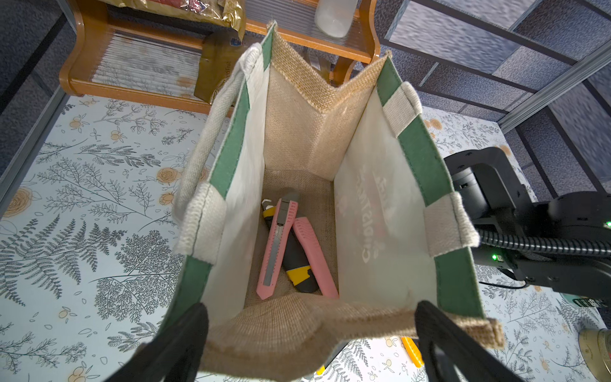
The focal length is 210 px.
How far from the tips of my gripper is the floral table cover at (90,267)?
13.1 inches
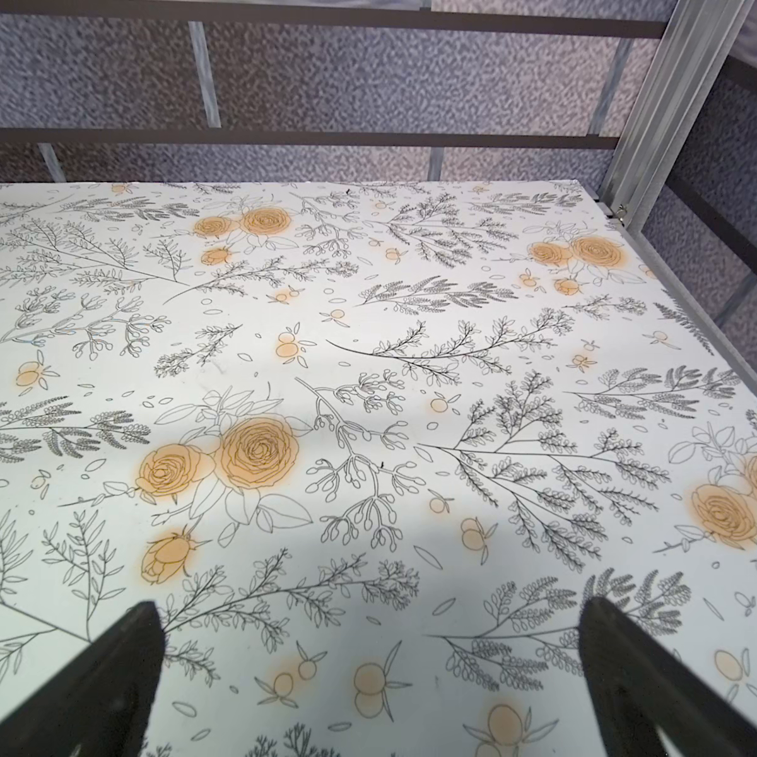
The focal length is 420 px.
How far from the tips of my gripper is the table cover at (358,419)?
5.1 inches
